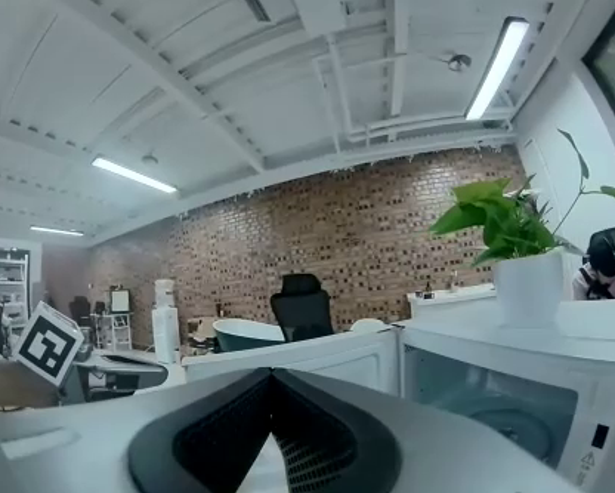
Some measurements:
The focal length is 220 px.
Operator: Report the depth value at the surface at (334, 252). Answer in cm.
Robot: 269.7 cm
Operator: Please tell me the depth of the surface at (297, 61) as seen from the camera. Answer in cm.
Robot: 167.9 cm
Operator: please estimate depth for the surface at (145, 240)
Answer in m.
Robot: 3.620 m
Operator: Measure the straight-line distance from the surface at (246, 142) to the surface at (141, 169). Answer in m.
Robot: 1.641 m
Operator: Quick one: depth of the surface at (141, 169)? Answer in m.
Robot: 2.679 m
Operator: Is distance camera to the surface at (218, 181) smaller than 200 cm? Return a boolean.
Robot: False
